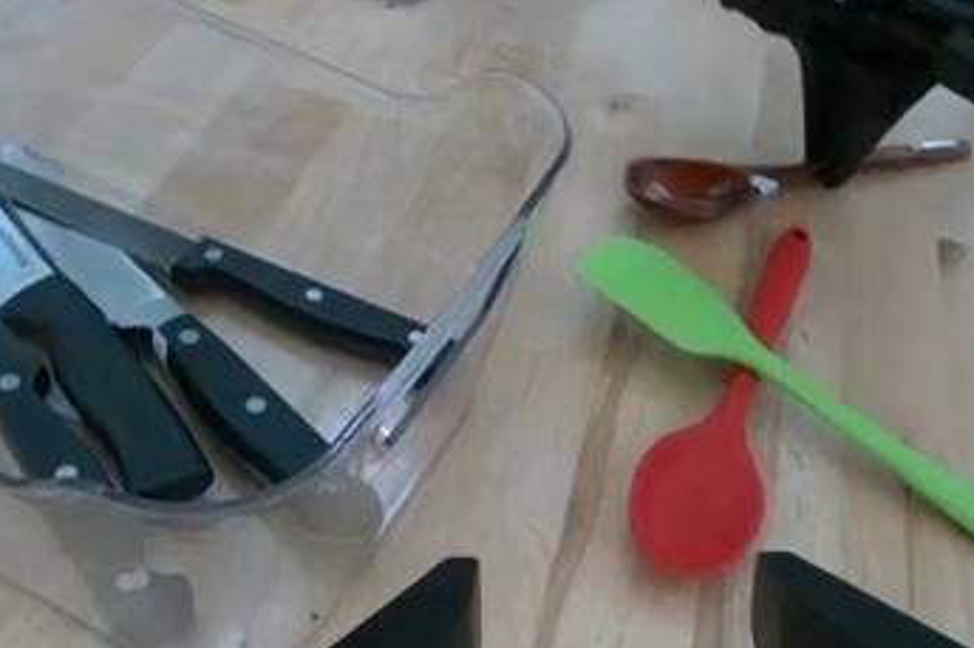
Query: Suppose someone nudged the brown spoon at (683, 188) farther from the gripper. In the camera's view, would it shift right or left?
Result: right
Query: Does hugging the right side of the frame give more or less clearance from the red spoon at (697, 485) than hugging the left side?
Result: less
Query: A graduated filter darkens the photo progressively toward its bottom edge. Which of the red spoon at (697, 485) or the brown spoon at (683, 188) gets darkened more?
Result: the red spoon
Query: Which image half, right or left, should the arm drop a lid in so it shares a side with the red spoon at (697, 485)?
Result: right
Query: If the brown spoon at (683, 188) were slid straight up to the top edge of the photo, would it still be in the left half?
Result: no
